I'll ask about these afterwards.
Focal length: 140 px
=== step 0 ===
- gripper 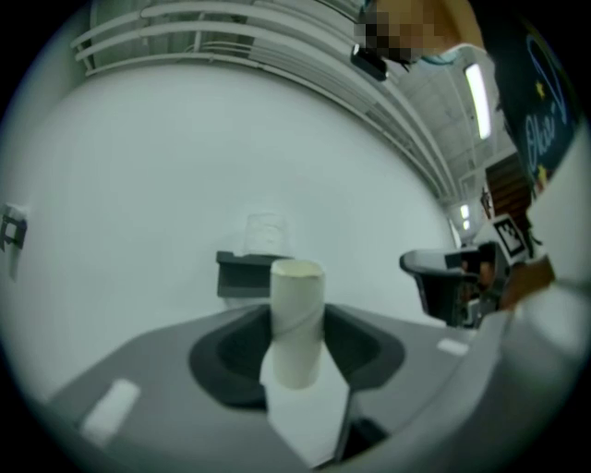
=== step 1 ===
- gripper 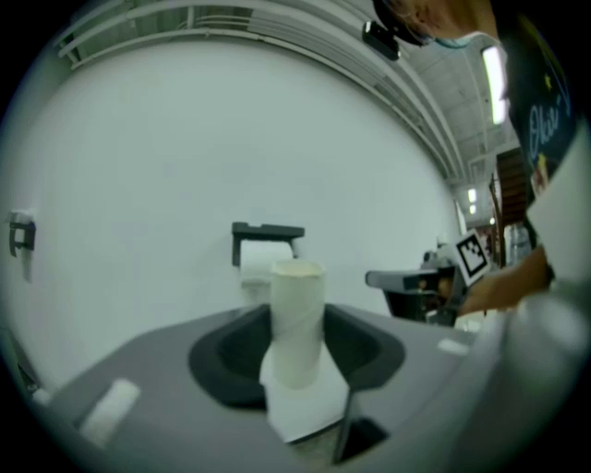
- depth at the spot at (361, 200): 58 cm
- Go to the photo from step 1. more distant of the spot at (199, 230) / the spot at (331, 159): the spot at (331, 159)
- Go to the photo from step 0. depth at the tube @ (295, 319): 8 cm
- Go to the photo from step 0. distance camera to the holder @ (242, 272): 33 cm
